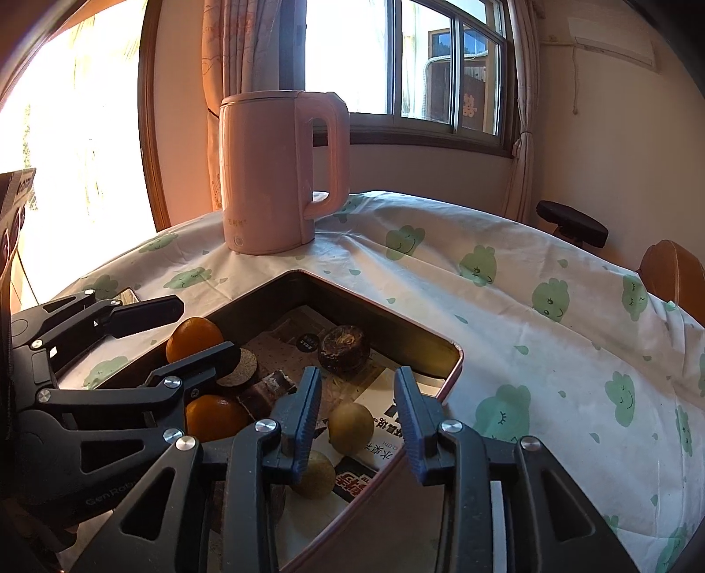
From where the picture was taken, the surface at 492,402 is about 6.4 in away.
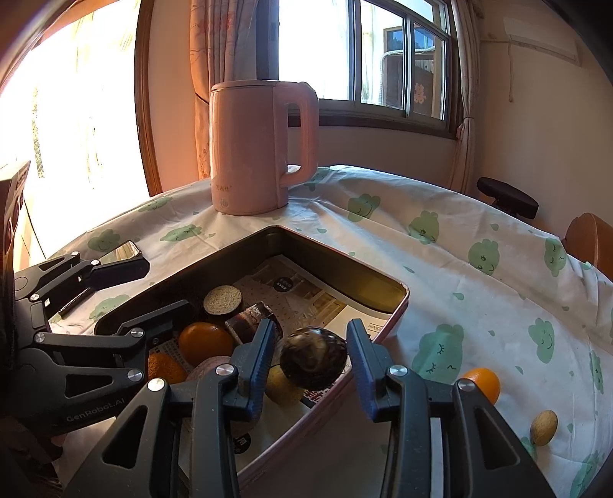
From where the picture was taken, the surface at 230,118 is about 10.9 in away.
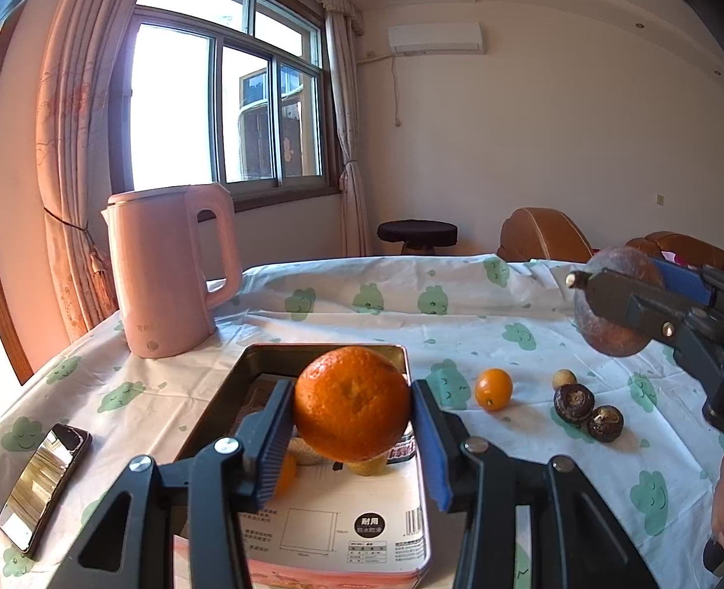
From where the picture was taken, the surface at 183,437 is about 8.1 in away.
